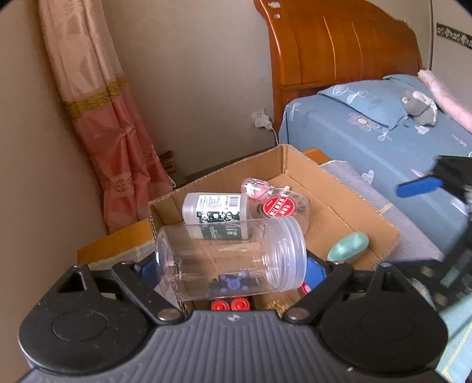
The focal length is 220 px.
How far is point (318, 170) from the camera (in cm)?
31.4
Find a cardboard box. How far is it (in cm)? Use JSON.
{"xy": [338, 211], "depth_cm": 30.8}
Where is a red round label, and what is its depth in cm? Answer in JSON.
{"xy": [276, 206], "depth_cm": 28.8}
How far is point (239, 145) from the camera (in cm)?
128.1
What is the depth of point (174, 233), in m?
0.13
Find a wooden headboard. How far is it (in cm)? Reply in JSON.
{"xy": [323, 43], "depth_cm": 86.6}
